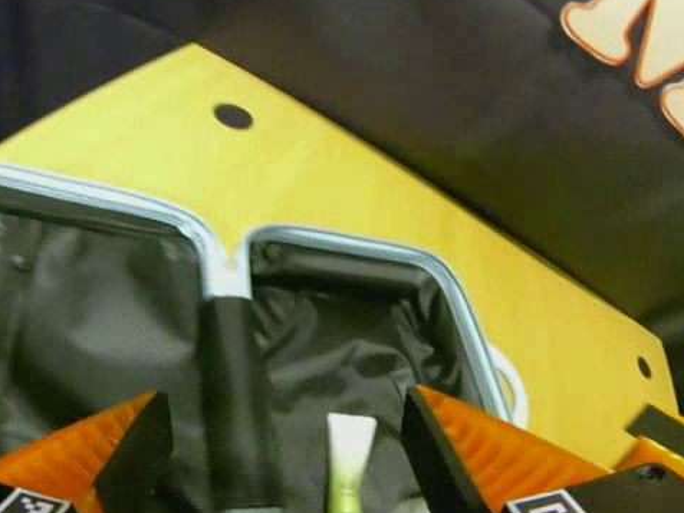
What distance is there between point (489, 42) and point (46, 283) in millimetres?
552

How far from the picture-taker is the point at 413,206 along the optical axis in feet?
2.029

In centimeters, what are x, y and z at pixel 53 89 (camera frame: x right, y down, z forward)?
(-50.0, -32.1, 63.6)

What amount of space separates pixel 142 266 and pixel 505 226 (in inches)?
22.21

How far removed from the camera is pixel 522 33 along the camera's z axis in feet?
1.560

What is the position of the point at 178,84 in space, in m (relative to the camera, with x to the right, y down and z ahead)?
(-0.209, -0.251, 0.527)

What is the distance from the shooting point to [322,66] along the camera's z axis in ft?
1.877

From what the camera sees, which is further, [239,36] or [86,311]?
[239,36]

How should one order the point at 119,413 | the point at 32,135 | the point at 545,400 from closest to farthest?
the point at 119,413
the point at 32,135
the point at 545,400

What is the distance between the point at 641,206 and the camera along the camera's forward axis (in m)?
0.619

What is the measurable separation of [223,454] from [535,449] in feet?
0.579

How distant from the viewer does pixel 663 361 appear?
0.781m

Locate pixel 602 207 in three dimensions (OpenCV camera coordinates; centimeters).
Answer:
(40.9, -7.3, 63.1)

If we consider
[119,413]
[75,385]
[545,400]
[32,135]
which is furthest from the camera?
[545,400]

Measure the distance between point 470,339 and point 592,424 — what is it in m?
0.336

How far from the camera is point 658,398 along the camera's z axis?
679 millimetres

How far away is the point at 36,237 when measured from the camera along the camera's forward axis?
264 mm

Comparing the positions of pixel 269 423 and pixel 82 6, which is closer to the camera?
pixel 269 423

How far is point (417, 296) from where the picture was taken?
0.432 metres

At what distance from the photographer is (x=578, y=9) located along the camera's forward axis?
432 millimetres

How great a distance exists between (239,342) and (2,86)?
75.1 centimetres

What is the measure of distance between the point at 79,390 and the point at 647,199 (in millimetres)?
760
